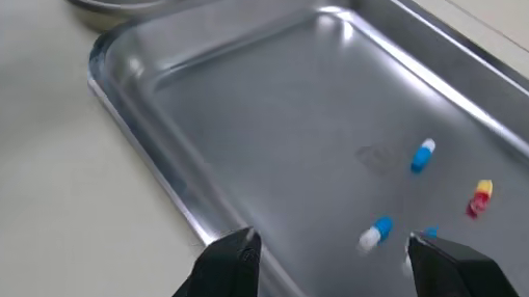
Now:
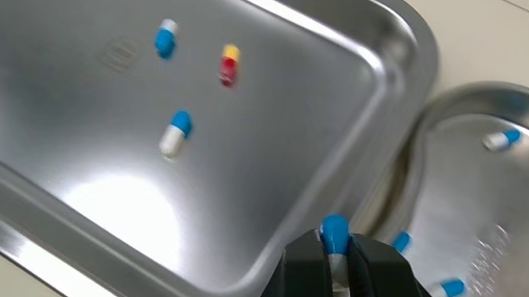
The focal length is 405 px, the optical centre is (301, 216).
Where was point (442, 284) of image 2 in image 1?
out of view
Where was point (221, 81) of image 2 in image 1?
[469, 211]
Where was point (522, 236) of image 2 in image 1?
out of view
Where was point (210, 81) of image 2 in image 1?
[456, 206]
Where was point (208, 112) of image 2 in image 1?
[454, 238]
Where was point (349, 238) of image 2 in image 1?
on the gripper
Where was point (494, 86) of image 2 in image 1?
out of view
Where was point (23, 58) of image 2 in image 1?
[295, 138]
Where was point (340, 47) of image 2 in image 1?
out of view
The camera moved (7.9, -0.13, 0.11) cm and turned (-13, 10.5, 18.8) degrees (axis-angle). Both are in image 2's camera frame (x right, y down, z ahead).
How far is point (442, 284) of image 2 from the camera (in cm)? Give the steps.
In image 1: out of view, so can't triangulate
Depth ≈ 18.0 cm
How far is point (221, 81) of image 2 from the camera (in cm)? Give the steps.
In image 1: (469, 211)
Lens distortion: small
With the camera's turn undone = (469, 211) rotated by (13, -10.5, -18.8) degrees = (368, 79)
Shift in x = 368 - 221 = 147 px
Pixels from centre = 368 - 301 = 67 px
Depth = (focal length × move right - pixels from centre × move ahead) / shift = (405 × 7.9 - 67 × 0.11) / 147 = (3199.5 - 7.37) / 147 = 3192.13 / 147 = 21.7 cm
